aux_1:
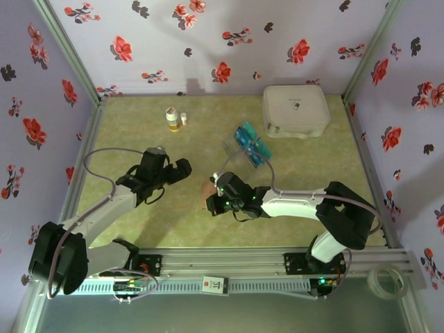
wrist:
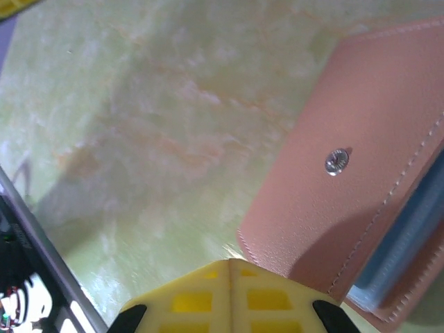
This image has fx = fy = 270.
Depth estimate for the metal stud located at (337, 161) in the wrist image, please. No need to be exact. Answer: 4 inches.
